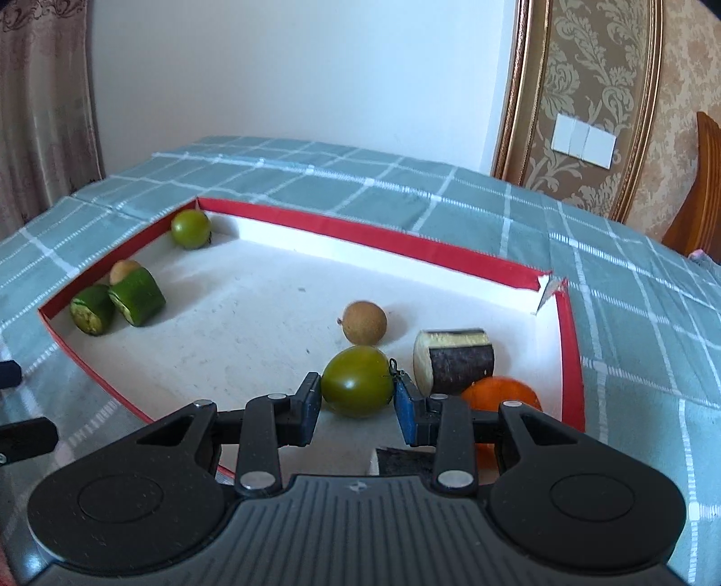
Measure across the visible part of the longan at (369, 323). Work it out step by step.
True span ~ 2.7 cm
Opposite edges: (339, 323), (387, 323)
Apparent span = 387 - 339 = 48 px
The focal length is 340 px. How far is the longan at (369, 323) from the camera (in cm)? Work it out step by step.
Distance = focal length * true span / apparent span = 340 * 2.7 / 48 = 19.1 cm
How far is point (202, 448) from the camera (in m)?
0.068
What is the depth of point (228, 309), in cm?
21.1
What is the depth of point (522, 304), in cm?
22.5
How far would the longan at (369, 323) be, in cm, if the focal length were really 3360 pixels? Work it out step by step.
Distance = focal length * true span / apparent span = 3360 * 2.7 / 48 = 189.0 cm
